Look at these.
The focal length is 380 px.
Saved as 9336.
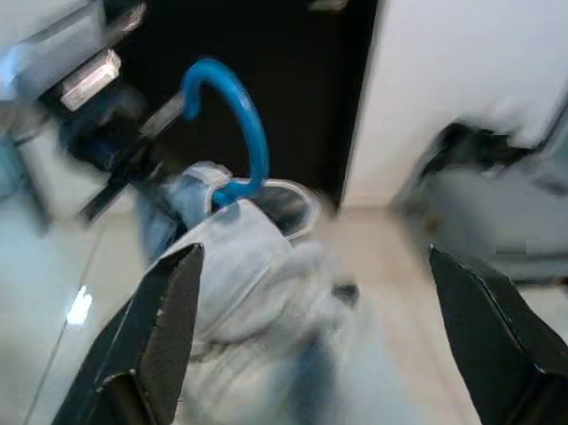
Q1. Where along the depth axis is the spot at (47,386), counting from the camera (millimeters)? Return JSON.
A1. {"answer_mm": 1014}

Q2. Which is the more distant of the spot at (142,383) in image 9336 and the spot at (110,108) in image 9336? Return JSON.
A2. {"answer": "spot at (110,108) in image 9336"}

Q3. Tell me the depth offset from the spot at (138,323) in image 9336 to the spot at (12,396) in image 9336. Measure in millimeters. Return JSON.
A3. {"answer_mm": 929}

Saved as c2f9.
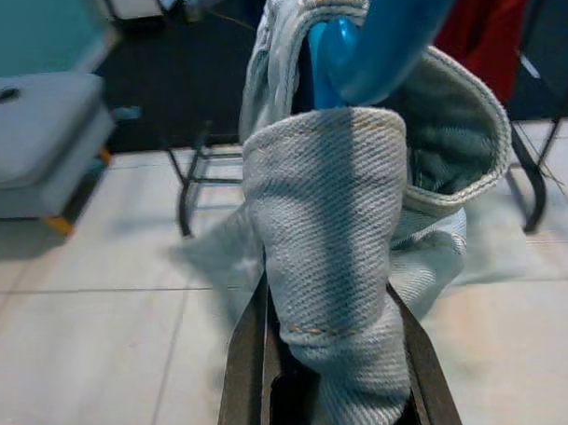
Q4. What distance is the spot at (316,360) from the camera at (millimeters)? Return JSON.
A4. {"answer_mm": 62}

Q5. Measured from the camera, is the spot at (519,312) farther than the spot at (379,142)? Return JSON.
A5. {"answer": true}

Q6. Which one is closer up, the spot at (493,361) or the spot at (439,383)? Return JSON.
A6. {"answer": "spot at (439,383)"}

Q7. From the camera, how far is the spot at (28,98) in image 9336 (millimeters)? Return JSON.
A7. {"answer_mm": 233}

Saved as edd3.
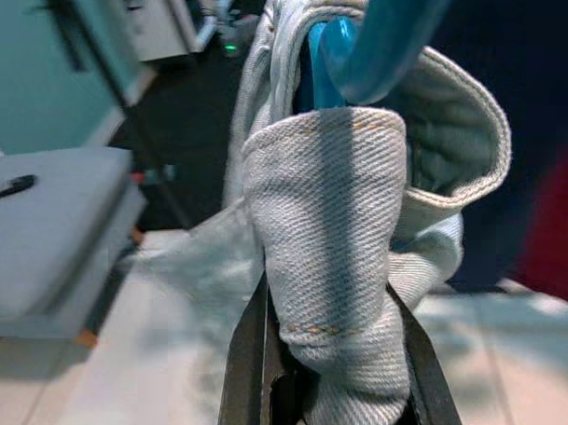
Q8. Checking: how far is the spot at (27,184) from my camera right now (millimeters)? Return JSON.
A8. {"answer_mm": 896}

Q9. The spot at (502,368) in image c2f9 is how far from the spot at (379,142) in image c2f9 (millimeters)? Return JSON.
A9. {"answer_mm": 957}

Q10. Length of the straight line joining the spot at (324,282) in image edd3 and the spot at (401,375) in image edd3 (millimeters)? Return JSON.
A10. {"answer_mm": 20}

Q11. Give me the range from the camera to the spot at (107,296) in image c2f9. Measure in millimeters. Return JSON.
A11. {"answer_mm": 979}

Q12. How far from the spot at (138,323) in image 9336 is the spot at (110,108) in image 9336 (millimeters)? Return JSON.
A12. {"answer_mm": 229}

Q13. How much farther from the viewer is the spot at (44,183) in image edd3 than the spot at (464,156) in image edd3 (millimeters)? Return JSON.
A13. {"answer_mm": 815}

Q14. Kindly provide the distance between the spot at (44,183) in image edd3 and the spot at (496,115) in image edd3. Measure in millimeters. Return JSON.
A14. {"answer_mm": 1031}

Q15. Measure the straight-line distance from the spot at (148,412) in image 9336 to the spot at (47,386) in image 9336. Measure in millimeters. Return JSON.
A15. {"answer_mm": 1197}

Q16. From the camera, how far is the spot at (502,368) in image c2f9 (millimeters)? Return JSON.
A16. {"answer_mm": 827}

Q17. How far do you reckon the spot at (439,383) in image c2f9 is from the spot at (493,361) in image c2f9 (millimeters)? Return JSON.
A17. {"answer_mm": 937}

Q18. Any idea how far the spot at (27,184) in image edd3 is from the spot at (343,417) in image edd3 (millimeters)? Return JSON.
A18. {"answer_mm": 1040}

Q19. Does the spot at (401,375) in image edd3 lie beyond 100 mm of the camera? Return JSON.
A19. {"answer": false}

